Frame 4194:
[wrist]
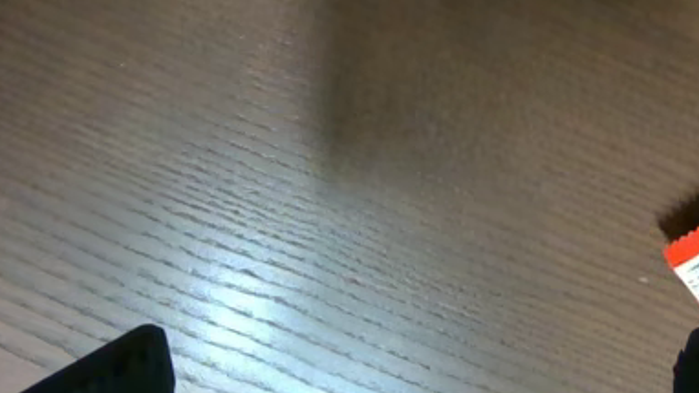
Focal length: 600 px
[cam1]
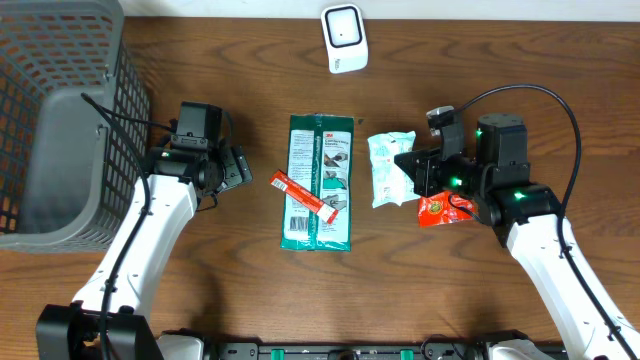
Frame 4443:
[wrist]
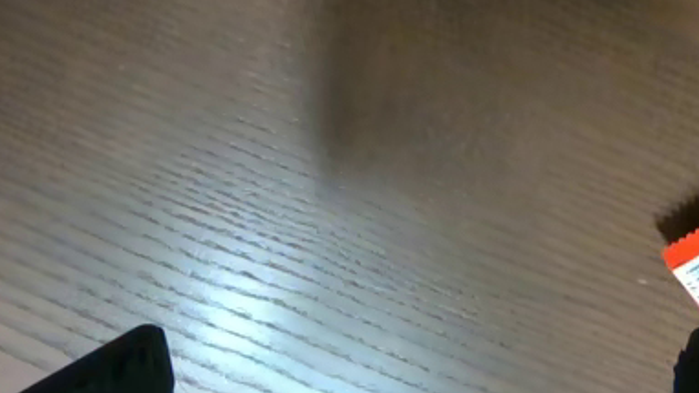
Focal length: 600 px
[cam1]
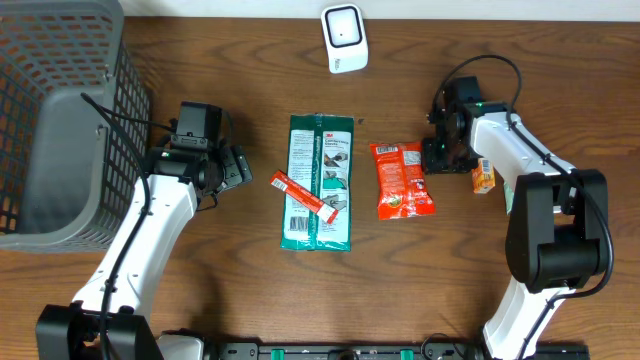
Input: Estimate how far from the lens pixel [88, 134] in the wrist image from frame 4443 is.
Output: Around 201 millimetres.
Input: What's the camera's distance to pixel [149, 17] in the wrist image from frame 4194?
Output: Around 192 millimetres.
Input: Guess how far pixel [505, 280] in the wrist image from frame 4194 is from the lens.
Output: Around 200 millimetres.
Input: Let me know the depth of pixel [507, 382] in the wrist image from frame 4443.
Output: Around 207 millimetres.
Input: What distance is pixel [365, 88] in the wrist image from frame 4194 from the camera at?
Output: Around 192 millimetres.
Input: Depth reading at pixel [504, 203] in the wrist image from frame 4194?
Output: Around 196 millimetres.
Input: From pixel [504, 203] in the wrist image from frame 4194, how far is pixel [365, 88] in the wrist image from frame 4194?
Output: Around 60 millimetres.
